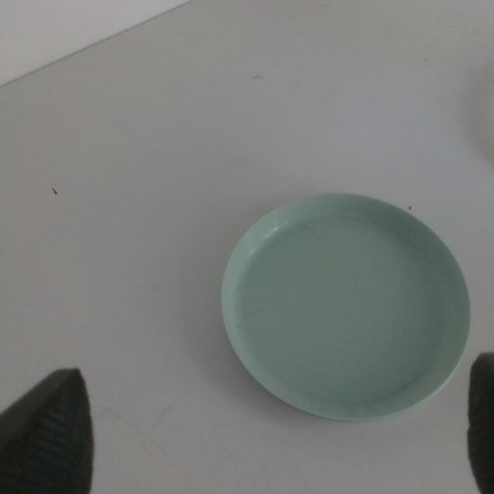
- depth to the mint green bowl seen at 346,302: 50.8 centimetres.
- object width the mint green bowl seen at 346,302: 18.8 centimetres.
